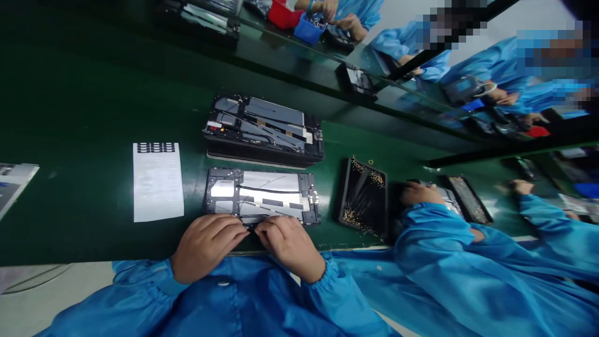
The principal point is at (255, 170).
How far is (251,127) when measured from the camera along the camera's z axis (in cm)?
27.6

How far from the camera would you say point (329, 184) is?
417 mm

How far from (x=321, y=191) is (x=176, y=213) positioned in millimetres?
355

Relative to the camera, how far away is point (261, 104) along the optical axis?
12.31 inches

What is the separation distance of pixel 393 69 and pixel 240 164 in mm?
1216

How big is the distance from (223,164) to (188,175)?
0.077 meters

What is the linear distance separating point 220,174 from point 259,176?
8.1 centimetres

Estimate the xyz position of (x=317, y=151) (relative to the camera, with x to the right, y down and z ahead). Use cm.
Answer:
(12.9, -5.1, 30.6)

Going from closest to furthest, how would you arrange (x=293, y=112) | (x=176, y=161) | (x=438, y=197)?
(x=176, y=161) → (x=293, y=112) → (x=438, y=197)

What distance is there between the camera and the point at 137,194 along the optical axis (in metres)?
0.255

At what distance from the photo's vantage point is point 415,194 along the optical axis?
0.424 m

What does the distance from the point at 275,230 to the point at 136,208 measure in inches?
9.28

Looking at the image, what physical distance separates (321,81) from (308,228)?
966mm

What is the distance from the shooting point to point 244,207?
0.931 ft

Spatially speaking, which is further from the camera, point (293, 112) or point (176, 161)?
point (293, 112)

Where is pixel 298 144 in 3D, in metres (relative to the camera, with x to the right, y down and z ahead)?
(0.089, -0.068, 0.300)

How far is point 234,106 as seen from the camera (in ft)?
0.927

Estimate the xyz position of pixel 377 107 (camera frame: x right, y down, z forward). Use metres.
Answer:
(0.578, -0.387, 0.694)

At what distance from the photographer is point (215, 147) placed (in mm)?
290

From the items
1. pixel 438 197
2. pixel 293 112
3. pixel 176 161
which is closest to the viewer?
pixel 176 161

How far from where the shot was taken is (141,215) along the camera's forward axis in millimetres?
246
